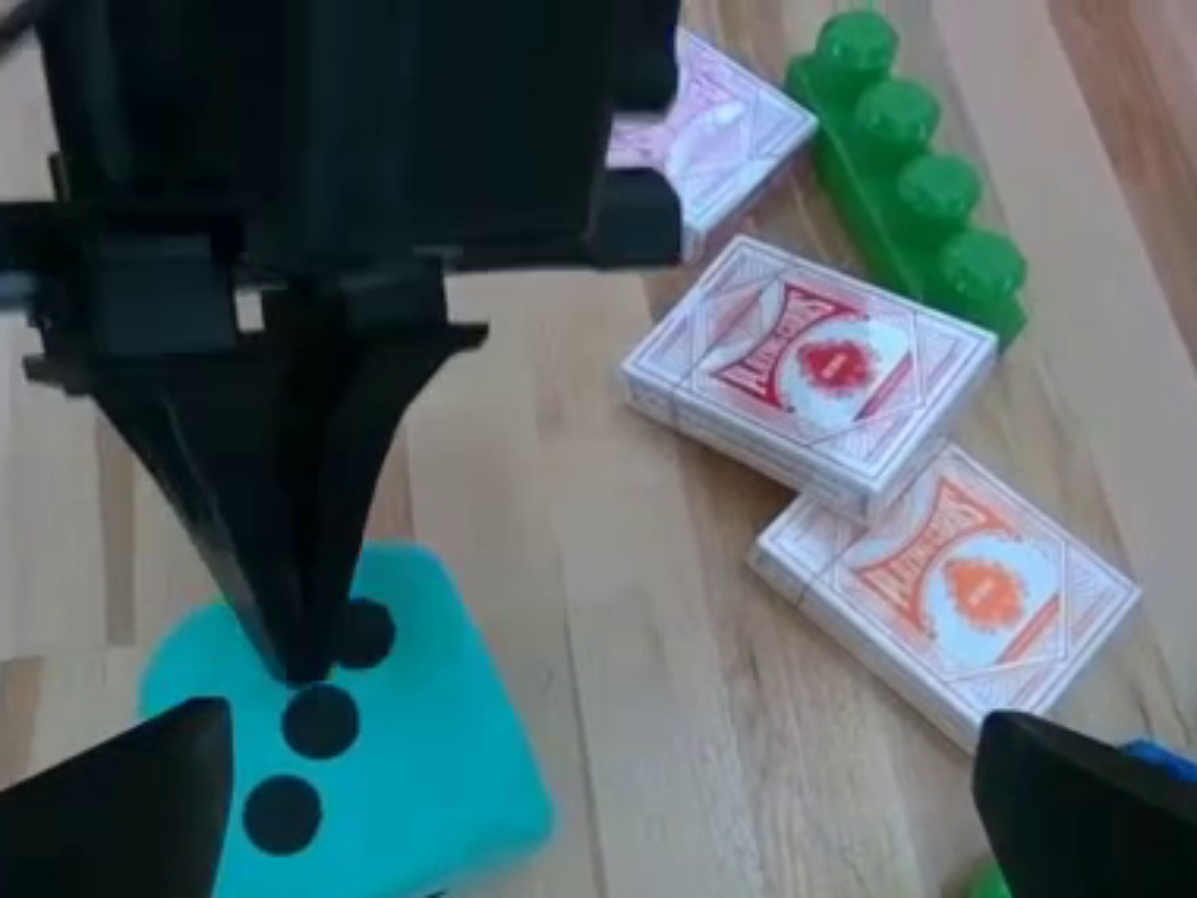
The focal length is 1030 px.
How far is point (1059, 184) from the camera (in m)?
0.366
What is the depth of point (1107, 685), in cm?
30.3
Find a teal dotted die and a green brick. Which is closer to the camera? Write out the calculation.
Teal dotted die: at (392, 792), depth ~ 22.2 cm
Green brick: at (902, 190), depth ~ 32.9 cm
Depths: 22.2 < 32.9
Closer to the camera: teal dotted die
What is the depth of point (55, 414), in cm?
34.4
